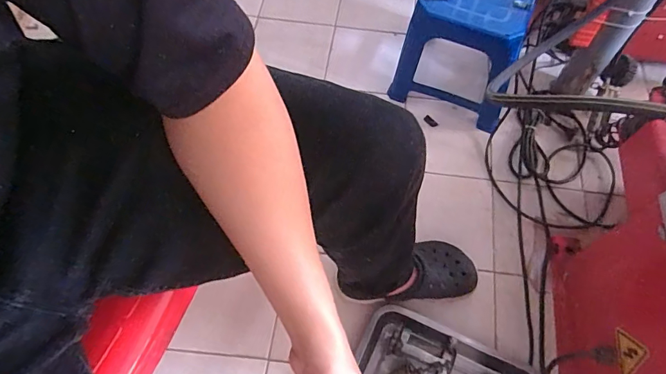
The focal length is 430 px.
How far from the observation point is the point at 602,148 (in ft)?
3.06

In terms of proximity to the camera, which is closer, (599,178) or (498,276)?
(498,276)

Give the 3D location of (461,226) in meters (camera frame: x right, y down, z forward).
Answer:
(0.271, 0.082, 0.882)

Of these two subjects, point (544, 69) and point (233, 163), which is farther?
point (544, 69)

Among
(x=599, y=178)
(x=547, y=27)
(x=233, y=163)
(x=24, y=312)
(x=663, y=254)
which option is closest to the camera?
(x=233, y=163)

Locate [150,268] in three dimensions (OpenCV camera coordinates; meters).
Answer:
(-0.154, 0.069, 0.398)

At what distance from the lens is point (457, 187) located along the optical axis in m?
0.92

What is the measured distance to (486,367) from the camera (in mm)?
758

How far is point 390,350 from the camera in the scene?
0.76 m

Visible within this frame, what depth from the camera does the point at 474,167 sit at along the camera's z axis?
0.94 meters

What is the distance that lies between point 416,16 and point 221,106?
0.66 meters

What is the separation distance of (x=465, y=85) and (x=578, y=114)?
0.28 meters

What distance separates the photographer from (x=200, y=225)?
0.39 metres

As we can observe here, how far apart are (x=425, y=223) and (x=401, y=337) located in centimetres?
24.2

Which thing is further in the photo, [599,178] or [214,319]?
[599,178]

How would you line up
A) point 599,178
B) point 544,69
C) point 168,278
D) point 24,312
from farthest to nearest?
point 544,69 > point 599,178 > point 168,278 > point 24,312

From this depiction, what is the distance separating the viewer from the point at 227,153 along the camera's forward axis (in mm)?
305

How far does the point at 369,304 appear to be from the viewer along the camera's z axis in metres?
0.80

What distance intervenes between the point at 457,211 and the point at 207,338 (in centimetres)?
53.8

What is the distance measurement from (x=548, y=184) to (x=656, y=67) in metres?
0.52

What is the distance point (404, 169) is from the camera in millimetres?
370

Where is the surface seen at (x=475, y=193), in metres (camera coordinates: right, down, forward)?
(0.312, 0.013, 0.915)

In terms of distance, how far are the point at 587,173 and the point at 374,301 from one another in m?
0.57
